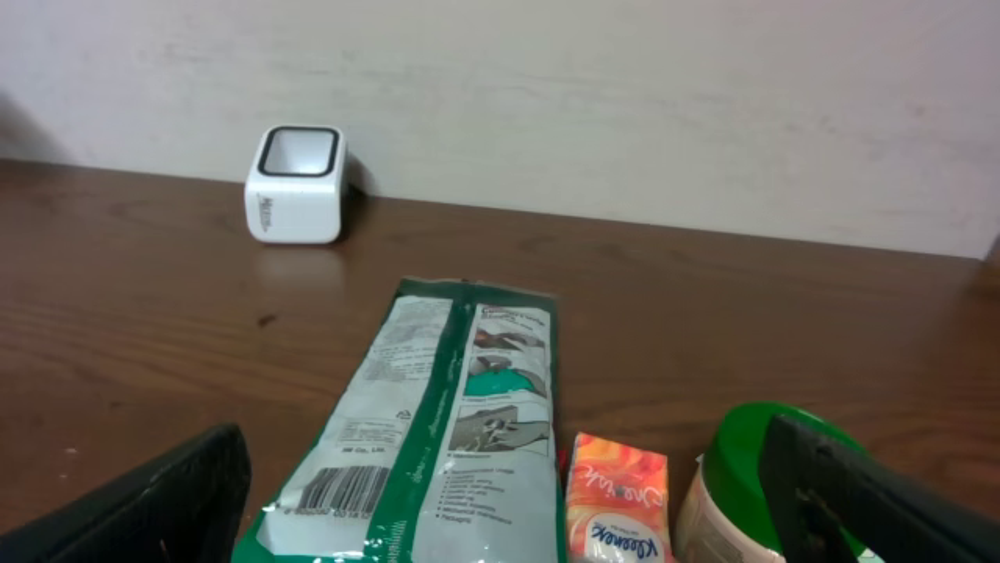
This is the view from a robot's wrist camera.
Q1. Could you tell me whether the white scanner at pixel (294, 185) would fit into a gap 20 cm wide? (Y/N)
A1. Y

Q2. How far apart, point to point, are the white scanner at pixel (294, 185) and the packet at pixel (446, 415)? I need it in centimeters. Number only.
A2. 30.6

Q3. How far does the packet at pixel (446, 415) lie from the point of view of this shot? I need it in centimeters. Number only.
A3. 28.5

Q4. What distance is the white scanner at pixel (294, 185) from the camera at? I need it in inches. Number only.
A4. 19.0

